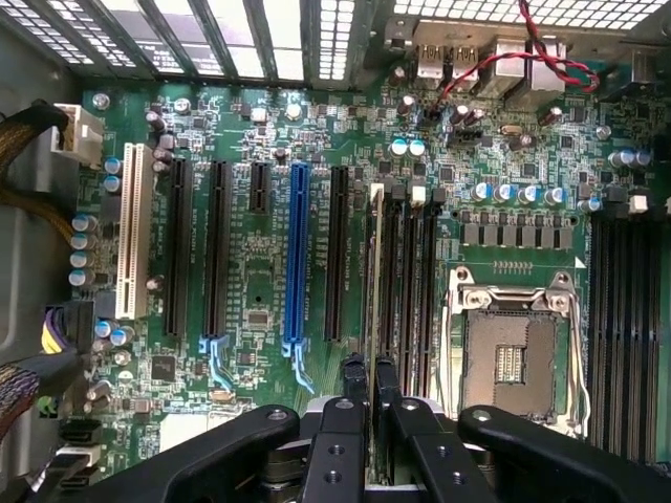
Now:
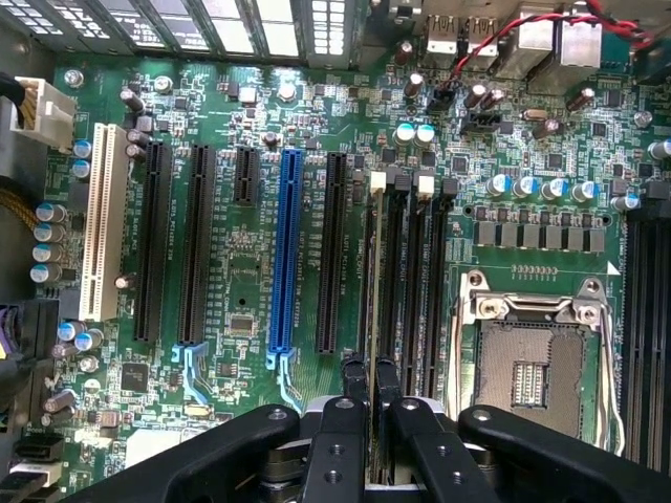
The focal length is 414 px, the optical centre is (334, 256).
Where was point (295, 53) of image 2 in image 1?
[300, 77]
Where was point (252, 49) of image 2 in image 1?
[262, 74]
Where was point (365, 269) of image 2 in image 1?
[366, 268]
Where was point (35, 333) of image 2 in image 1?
[76, 331]
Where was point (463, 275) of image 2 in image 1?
[452, 271]
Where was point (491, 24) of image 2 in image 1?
[472, 52]
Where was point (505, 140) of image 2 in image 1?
[486, 152]
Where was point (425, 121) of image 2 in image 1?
[416, 136]
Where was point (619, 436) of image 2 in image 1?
[586, 406]
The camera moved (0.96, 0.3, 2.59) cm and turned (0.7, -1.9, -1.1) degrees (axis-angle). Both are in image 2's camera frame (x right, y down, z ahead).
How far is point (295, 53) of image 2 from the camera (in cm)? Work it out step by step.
Same point in image 1: (300, 77)
Lens distortion: small
Without the rotation = (300, 77) rotated by (-0.7, 1.9, 1.1) degrees = (317, 83)
Disparity in y = 83 - 53 = 30 px
Pixels from centre = 83 - 256 = -173 px
Depth = (focal length * move down - pixels from centre * move ahead) / disparity = (414 * 0.3 - (-173) * 2.59) / 30 = (124.2 - (-448.07)) / 30 = 572.27 / 30 = 19.1 cm
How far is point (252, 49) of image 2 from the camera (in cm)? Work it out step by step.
Same point in image 1: (262, 74)
Lens distortion: small
Without the rotation = (262, 74) rotated by (-0.7, 1.9, 1.1) degrees = (280, 80)
Disparity in y = 80 - 49 = 31 px
Pixels from centre = 80 - 256 = -176 px
Depth = (focal length * move down - pixels from centre * move ahead) / disparity = (414 * 0.3 - (-176) * 2.59) / 31 = (124.2 - (-455.84)) / 31 = 580.04 / 31 = 18.7 cm
